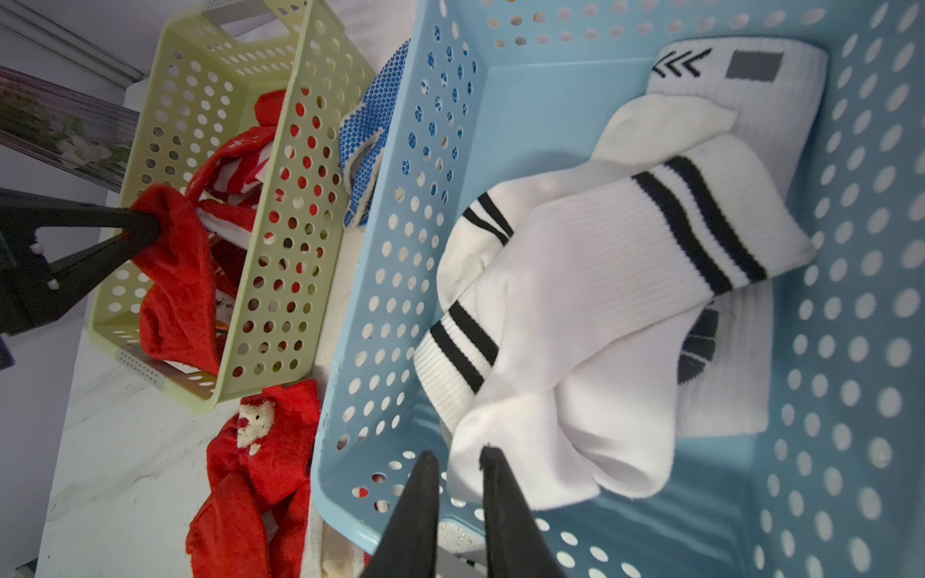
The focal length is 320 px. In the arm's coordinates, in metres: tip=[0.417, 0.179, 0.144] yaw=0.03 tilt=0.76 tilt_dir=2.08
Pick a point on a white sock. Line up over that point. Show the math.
White sock: at (550, 439)
Spot straight below the gripper: (511, 425)
Gap right in the image ≈ 0.018 m
Gap up in the image ≈ -0.003 m
Image right, in the arm's axes = (cos(yaw), sin(yaw)) = (cos(0.03), sin(0.03)) = (1.000, 0.030)
Image up, in the arm's axes = (-sin(yaw), cos(yaw)) = (-0.030, 1.000)
Move = gap right * image right + gap up * image up = 0.018 * (1.000, 0.030) + (-0.003) * (-0.030, 1.000) = (0.018, -0.002) m
New position = tip + move = (0.417, 0.179) + (0.018, -0.002) = (0.435, 0.177) m
Distance to move = sqrt(0.018^2 + (-0.002)^2) = 0.018 m
Lined up to begin with (within 0.02 m)? 0.018 < 0.02, so yes
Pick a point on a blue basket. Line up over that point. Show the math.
Blue basket: at (381, 280)
Spot straight below the gripper: (511, 425)
Gap right in the image ≈ -0.071 m
Gap up in the image ≈ 0.068 m
Image right, in the arm's axes = (cos(yaw), sin(yaw)) = (cos(0.03), sin(0.03)) = (1.000, 0.030)
Image up, in the arm's axes = (-sin(yaw), cos(yaw)) = (-0.030, 1.000)
Move = gap right * image right + gap up * image up = -0.071 * (1.000, 0.030) + 0.068 * (-0.030, 1.000) = (-0.073, 0.066) m
New position = tip + move = (0.417, 0.179) + (-0.073, 0.066) = (0.344, 0.245) m
Distance to move = sqrt((-0.073)^2 + 0.066^2) = 0.098 m
Lined up to begin with (within 0.02 m)? 0.098 >= 0.02, so no
